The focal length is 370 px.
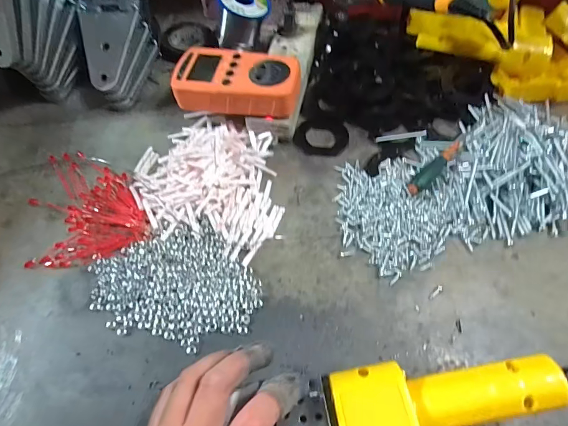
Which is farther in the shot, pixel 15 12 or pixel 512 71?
pixel 512 71

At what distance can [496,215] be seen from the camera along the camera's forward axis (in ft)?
1.16

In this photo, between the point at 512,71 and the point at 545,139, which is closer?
the point at 545,139

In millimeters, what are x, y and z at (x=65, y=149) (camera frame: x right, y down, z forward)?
(-237, -69, 398)

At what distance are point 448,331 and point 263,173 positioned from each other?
224 millimetres

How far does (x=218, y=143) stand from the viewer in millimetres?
369

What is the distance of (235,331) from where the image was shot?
304 mm

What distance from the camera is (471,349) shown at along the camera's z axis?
0.29m

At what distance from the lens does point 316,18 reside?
47.2cm

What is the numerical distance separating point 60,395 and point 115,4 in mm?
395

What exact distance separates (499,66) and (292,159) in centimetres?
26.9

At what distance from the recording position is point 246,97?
36.5 cm

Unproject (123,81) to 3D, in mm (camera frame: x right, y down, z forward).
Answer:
(-180, -148, 413)

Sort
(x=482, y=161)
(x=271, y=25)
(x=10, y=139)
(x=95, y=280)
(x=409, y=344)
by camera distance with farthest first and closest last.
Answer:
(x=271, y=25)
(x=10, y=139)
(x=482, y=161)
(x=95, y=280)
(x=409, y=344)

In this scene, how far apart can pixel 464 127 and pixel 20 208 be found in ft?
1.53

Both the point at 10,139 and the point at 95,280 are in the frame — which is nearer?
the point at 95,280

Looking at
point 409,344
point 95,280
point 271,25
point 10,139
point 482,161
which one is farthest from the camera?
point 271,25

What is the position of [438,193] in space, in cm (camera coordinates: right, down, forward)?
(15.2, -1.9, 36.0)

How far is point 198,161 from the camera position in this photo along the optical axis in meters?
0.36

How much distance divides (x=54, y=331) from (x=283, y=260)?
20.0 centimetres

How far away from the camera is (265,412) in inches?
8.01

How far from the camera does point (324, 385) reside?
0.794 ft

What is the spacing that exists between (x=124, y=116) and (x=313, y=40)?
0.805 feet
